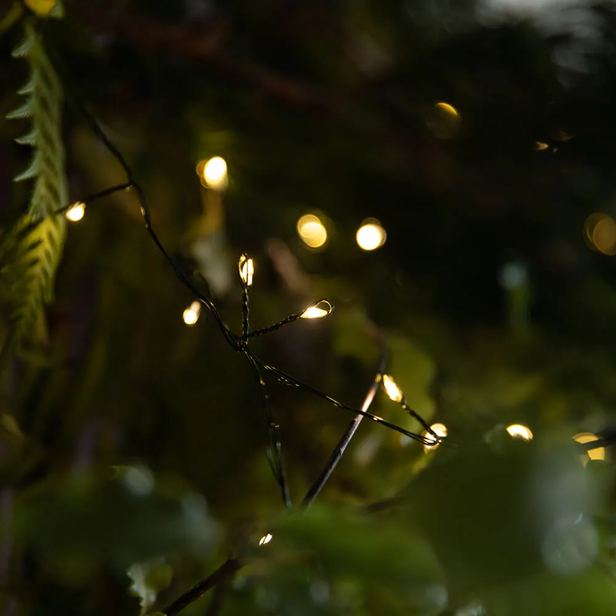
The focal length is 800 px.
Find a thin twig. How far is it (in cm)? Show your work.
Position in the image: (348, 429)
Endpoints: (307, 508), (385, 347)
Apparent size = sqrt((385 - 307)**2 + (508 - 347)**2) = 179 px
True size ~ 6.1 cm
Depth = focal length * true size / apparent size = 800 * 6.1 / 179 = 27.3 cm
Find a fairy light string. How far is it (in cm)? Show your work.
Position in the image: (212, 308)
Endpoints: (50, 53), (419, 441)
Apparent size = sqrt((419 - 50)**2 + (441 - 53)**2) = 535 px
True size ~ 20.3 cm
Depth = focal length * true size / apparent size = 800 * 20.3 / 535 = 30.4 cm
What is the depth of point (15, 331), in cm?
34.1
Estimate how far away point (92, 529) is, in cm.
22.1
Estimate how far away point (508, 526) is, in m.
0.20
